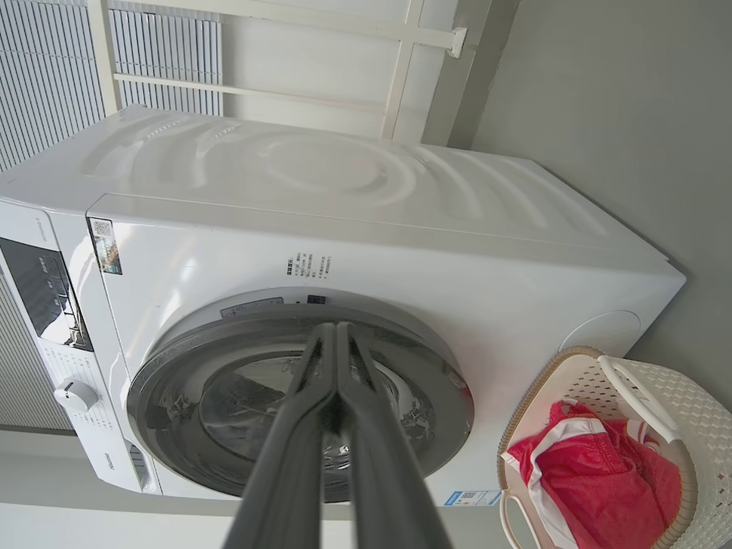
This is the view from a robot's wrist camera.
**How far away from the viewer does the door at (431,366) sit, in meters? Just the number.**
0.452

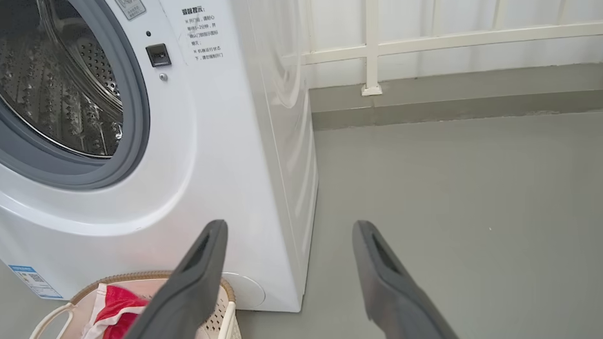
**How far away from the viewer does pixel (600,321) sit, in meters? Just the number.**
0.490

